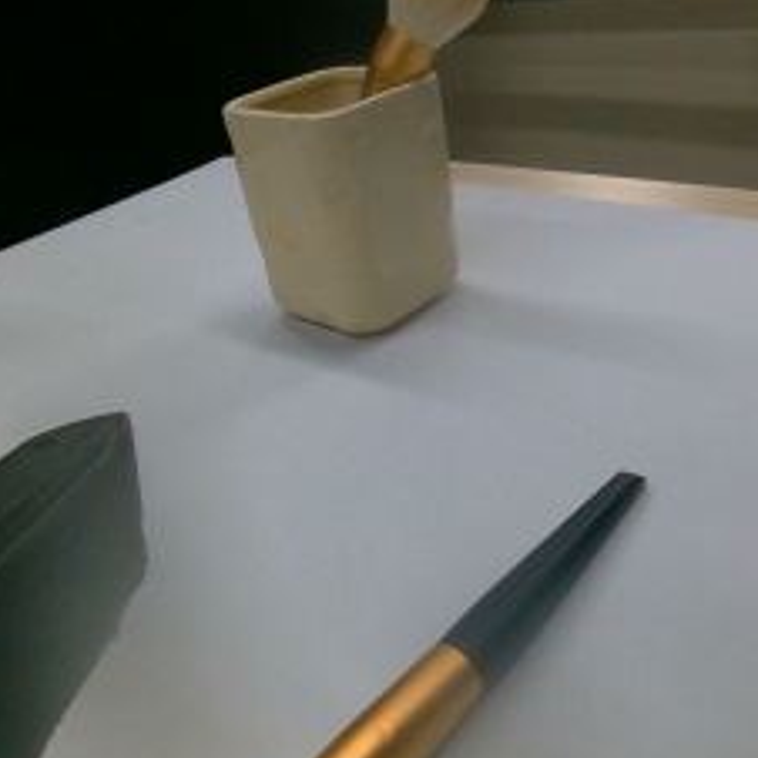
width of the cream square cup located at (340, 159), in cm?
9.6
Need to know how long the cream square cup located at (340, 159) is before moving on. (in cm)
13.4
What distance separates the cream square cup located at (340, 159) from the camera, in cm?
30.3
